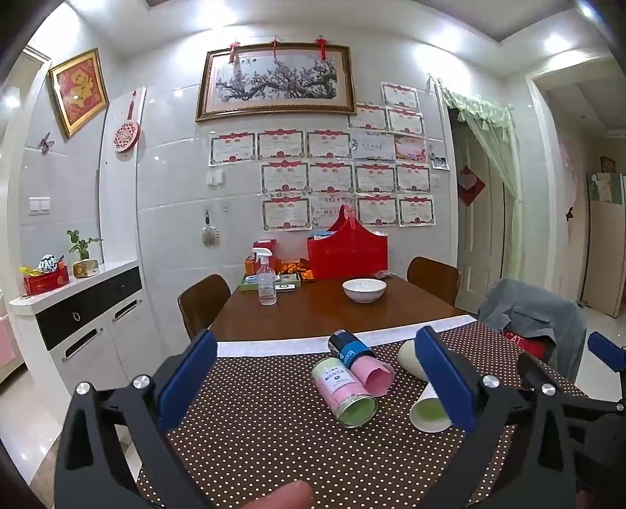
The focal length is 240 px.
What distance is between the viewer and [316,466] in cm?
24.6

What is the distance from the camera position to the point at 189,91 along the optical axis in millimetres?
1095

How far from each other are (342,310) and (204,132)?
4.133 feet

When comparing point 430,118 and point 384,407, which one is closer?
point 384,407

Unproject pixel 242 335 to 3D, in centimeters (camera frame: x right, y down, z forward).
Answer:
(-20.8, 21.1, 65.3)

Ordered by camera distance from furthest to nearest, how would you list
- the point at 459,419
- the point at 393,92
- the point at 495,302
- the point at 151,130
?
the point at 393,92
the point at 151,130
the point at 495,302
the point at 459,419

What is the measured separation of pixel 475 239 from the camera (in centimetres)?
205.1

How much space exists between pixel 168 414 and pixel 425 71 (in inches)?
82.49

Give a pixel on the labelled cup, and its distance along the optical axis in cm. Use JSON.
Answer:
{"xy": [344, 392], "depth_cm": 33.2}

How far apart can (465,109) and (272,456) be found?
2.161 metres

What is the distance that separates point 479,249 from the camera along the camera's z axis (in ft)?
6.645

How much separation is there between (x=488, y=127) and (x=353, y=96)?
1185 millimetres

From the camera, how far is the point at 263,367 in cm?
50.2

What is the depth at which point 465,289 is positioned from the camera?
7.351 ft

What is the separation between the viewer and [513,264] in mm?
1675

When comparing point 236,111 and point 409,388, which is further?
point 236,111

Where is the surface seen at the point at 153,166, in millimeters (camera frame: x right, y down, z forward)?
(-1009, -599, 1168)

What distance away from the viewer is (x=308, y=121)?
4.096 ft
